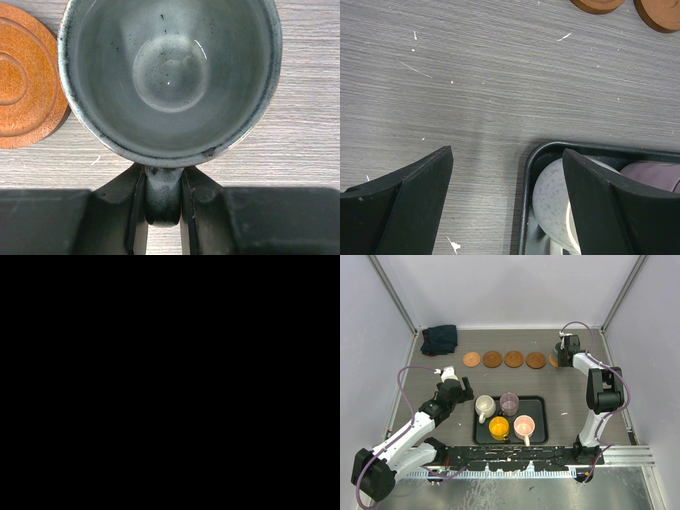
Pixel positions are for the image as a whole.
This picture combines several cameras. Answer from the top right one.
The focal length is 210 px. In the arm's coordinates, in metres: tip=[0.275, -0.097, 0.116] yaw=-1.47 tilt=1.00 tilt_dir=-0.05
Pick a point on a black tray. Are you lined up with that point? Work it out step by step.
Black tray: pixel (527, 176)
Spot straight below the gripper: (488, 150)
Gap right in the image ≈ 0.040 m
Gap up in the image ≈ -0.027 m
Image right, in the arm's axes = (cos(yaw), sin(yaw)) = (cos(-1.47), sin(-1.47)) = (0.101, -0.995)
Image up, in the arm's axes = (-sin(yaw), cos(yaw)) = (0.995, 0.101)
Move = gap right × image right + gap up × image up = 0.040 × (0.101, -0.995) + (-0.027) × (0.995, 0.101) = (-0.023, -0.043) m
Goal = tip + move = (0.275, -0.097) + (-0.023, -0.043) = (0.252, -0.140) m
Distance to move = √((-0.023)² + (-0.043)²) = 0.049 m
Lined up (within 0.02 m)? 0.049 ≥ 0.02, so no
